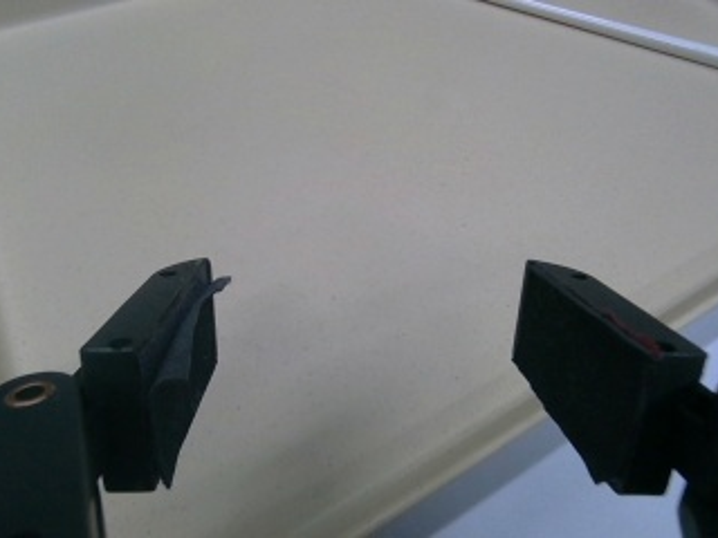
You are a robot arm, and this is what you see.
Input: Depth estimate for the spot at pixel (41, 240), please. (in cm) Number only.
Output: 22.7
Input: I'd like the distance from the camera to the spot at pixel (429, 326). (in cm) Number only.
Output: 21.7
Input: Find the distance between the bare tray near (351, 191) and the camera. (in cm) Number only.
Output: 25.3
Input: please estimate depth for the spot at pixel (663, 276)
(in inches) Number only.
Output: 9.1
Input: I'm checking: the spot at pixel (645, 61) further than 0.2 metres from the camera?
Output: yes
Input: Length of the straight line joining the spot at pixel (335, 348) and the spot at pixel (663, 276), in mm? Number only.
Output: 153
